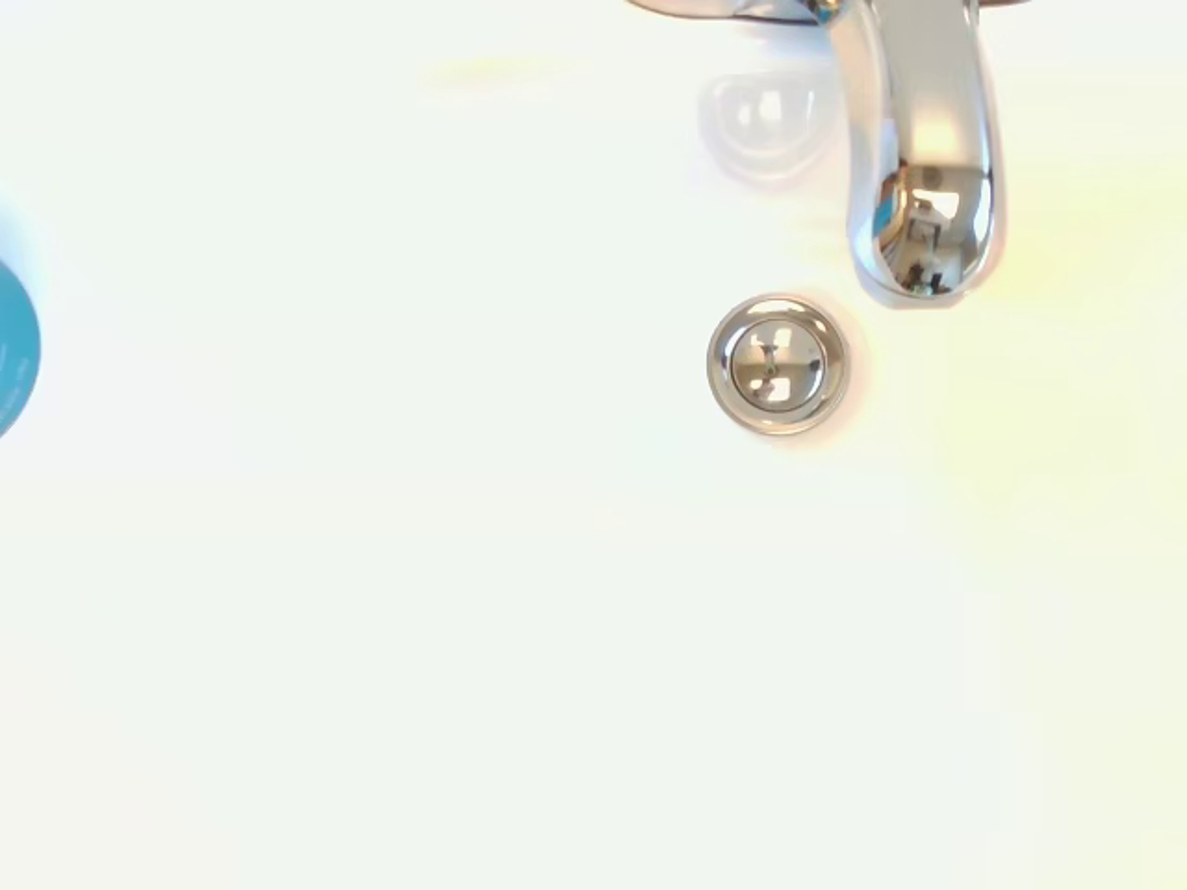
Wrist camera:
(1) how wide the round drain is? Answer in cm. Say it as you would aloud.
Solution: six centimetres
